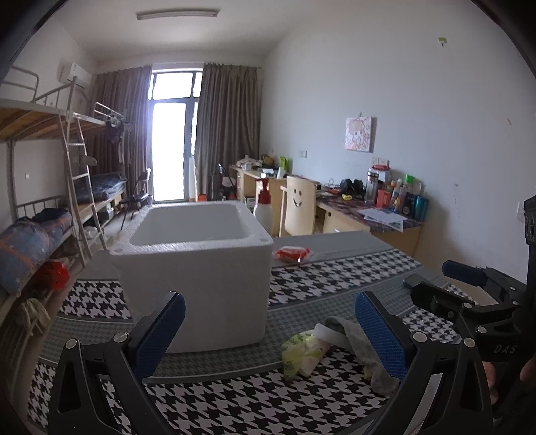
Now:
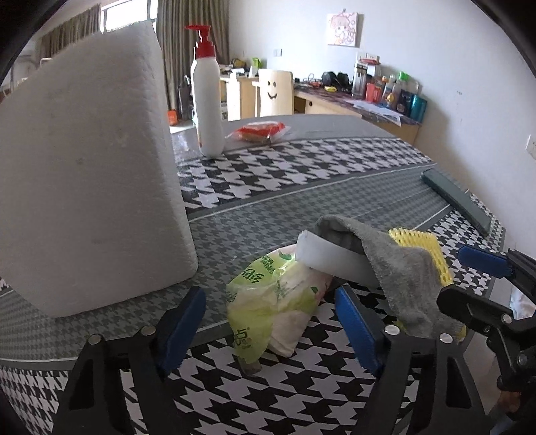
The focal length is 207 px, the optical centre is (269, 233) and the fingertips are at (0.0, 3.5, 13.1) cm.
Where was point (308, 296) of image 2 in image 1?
[317, 351]
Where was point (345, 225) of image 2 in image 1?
[338, 321]
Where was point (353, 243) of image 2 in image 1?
[342, 329]
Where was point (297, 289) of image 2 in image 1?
[313, 348]
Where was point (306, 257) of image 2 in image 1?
[318, 335]
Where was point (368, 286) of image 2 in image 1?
[348, 349]
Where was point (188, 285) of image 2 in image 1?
[257, 345]
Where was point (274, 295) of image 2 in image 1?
[303, 348]
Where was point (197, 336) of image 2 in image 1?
[263, 368]
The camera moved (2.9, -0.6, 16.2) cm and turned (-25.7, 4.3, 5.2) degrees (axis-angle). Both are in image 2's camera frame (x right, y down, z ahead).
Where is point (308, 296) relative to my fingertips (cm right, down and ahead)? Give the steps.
In image 1: (317, 351)
Lens distortion: too large to triangulate
Depth ≈ 11.9 cm
Right of the camera ≈ 2.3 cm
Down from the camera ≈ 3.9 cm
From the fingertips = (right, down, depth) - fingertips = (2.3, 3.9, 11.9) - (0.0, 3.5, 13.1) = (2.3, 0.4, -1.2) cm
Would closing now pinch that exact spot? maybe
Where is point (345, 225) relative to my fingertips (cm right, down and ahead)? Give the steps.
In image 1: (338, 321)
Lens distortion: too large to triangulate
Depth ≈ 13.4 cm
Right of the camera ≈ 5.1 cm
Down from the camera ≈ -0.5 cm
From the fingertips = (right, down, depth) - fingertips = (5.1, -0.5, 13.4) - (0.0, 3.5, 13.1) = (5.1, -4.0, 0.3) cm
Would closing now pinch that exact spot? no
